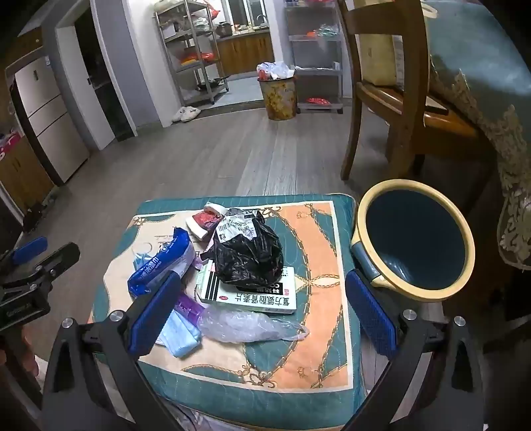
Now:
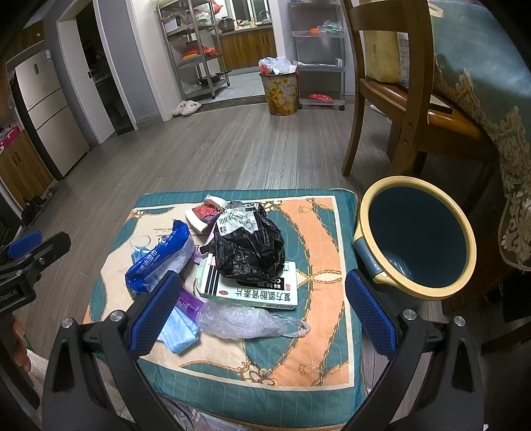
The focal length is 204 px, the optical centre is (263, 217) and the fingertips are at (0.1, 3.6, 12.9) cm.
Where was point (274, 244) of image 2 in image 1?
[272, 250]
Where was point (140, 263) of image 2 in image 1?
[142, 270]
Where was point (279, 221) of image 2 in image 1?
[278, 227]
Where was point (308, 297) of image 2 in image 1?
[307, 301]
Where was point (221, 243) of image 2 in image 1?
[220, 249]
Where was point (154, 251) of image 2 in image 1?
[156, 258]
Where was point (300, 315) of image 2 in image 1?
[299, 318]
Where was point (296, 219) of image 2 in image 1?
[294, 224]
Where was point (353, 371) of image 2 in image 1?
[352, 373]
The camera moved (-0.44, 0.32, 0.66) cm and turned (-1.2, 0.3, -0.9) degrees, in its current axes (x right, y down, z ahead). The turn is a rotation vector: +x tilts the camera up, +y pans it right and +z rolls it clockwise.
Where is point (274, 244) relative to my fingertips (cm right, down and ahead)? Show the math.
Same point in image 1: (272, 250)
Lens distortion: small
With the camera's turn undone = (272, 250) rotated by (1.2, -0.3, 0.9) degrees = (270, 246)
Disparity in x = 270 − 274 = -4 px, too small to triangulate
Estimated depth ≈ 25.1 cm
Right of the camera = (x − centre x) × depth ÷ focal length = (274 − 263) × 25.1 ÷ 204 = 1.4 cm
Down from the camera = (y − centre y) × depth ÷ focal length = (244 − 217) × 25.1 ÷ 204 = 3.3 cm
Offset = (right, down, depth) − fingertips = (1.4, 3.3, 25.1) − (0.1, 3.6, 12.9) = (1.3, -0.3, 12.2) cm
If I closed now, would that point be between the fingertips? no
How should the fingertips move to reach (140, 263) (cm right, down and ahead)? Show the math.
Same point in image 1: (142, 270)
Lens distortion: too large to triangulate
Estimated depth ≈ 23.2 cm
Right of the camera ≈ -16.4 cm
Down from the camera ≈ 6.2 cm
Offset = (right, down, depth) − fingertips = (-16.4, 6.2, 23.2) − (0.1, 3.6, 12.9) = (-16.5, 2.6, 10.3) cm
If I closed now, would that point be between the fingertips? no
